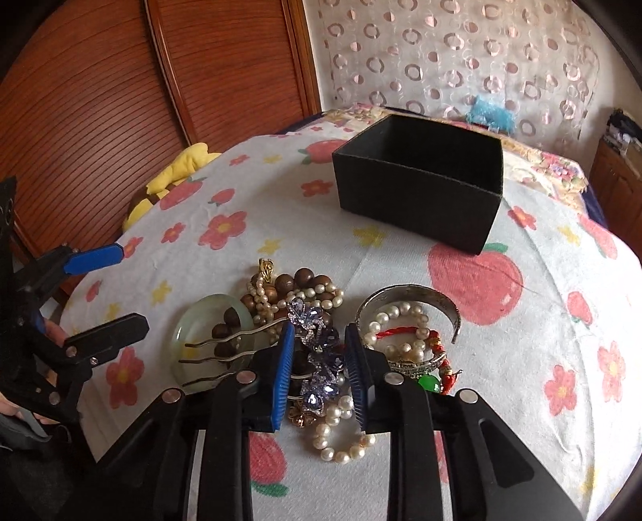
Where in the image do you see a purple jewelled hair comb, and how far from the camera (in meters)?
[317,353], 0.121 meters

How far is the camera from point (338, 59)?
151.9 centimetres

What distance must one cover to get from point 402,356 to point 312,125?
113.6 centimetres

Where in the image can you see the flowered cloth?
(522, 341)

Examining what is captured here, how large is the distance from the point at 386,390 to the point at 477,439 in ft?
0.118

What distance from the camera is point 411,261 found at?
168 mm

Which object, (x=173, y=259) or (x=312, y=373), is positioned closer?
(x=312, y=373)

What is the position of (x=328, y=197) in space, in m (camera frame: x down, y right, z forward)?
(-0.070, 0.008, 0.232)

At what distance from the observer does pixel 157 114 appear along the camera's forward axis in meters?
0.583

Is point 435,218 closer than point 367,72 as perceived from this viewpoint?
Yes

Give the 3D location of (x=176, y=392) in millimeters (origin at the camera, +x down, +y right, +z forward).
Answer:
(41, -48, 65)

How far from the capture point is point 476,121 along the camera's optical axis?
4.211 ft

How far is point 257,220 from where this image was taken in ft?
0.751

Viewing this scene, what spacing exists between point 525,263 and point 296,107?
4.279 ft

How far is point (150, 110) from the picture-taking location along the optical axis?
21.67 inches

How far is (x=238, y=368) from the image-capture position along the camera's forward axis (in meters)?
0.134

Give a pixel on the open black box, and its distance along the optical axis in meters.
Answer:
(417, 200), 0.160 meters

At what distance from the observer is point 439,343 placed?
122 mm

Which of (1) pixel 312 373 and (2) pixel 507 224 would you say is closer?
(1) pixel 312 373

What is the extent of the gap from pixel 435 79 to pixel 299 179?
1900mm
